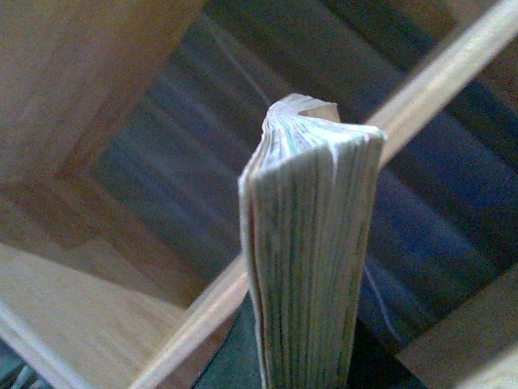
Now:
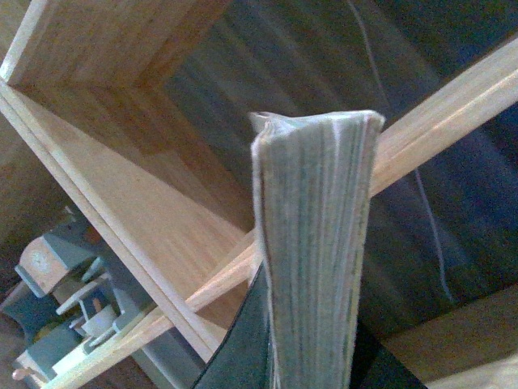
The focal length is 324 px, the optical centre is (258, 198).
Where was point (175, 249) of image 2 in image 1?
[101, 347]
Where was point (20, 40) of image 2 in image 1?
out of view
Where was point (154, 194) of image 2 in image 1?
[78, 290]
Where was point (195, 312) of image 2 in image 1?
out of view
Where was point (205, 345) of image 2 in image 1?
out of view
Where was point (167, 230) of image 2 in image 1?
[92, 328]
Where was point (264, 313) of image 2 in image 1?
on the gripper
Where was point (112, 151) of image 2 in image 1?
[28, 255]
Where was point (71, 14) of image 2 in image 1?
out of view
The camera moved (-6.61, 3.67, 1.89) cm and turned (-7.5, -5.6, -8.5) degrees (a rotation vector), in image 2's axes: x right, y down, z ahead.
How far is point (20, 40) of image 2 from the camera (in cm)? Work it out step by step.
Match in image 1: out of view, so can't triangulate
Depth by eye ≈ 33.8 cm
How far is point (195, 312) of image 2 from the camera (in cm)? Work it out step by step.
Match in image 1: out of view, so can't triangulate
Depth by eye ≈ 36.5 cm
